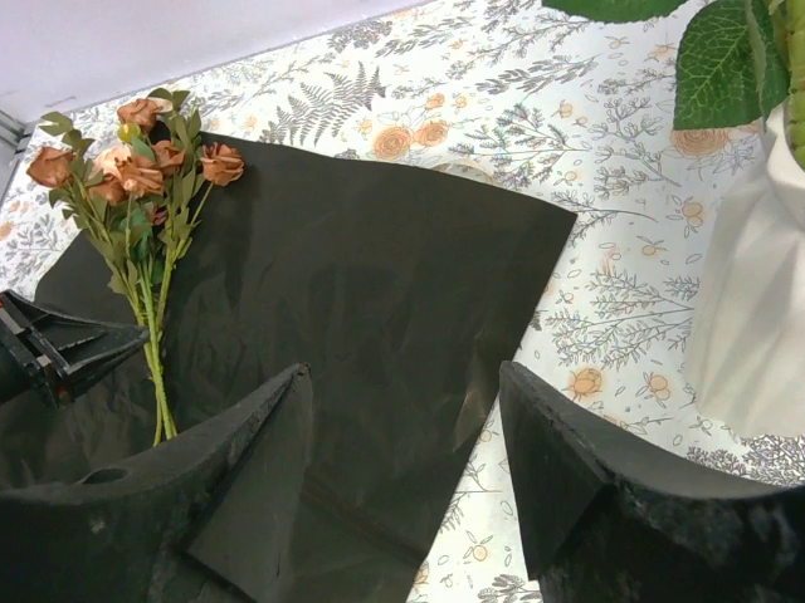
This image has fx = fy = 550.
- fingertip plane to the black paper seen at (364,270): 23.9 centimeters
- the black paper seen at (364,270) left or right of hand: left
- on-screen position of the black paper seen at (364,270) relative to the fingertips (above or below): above
